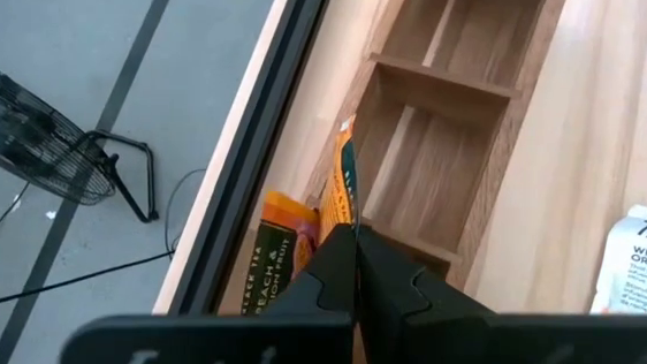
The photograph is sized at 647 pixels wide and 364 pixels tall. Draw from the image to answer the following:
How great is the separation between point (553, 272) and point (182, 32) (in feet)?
4.708

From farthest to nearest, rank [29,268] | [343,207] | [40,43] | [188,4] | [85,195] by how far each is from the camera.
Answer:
[40,43], [188,4], [29,268], [85,195], [343,207]

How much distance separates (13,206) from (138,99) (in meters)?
0.585

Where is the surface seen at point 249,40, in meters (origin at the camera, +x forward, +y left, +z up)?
(1.259, 0.253, 0.480)

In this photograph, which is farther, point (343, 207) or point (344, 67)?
point (344, 67)

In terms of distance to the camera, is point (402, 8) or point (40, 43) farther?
point (40, 43)

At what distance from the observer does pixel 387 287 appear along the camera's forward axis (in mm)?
68

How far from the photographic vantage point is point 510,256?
189 millimetres

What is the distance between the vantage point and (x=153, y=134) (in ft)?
4.100

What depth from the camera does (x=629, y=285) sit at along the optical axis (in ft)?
0.567

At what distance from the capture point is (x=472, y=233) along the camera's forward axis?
151 mm

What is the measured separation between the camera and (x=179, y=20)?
1354mm

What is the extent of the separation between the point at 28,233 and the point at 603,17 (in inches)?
62.73

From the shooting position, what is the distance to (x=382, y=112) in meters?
0.206

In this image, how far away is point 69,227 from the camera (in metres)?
1.226

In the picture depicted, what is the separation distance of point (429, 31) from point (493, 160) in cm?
10.0

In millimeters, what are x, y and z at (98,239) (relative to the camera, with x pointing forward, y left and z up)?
(1192, 729, -184)

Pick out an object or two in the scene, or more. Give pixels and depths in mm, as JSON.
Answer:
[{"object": "orange sachet", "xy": [344, 187], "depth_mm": 115}]
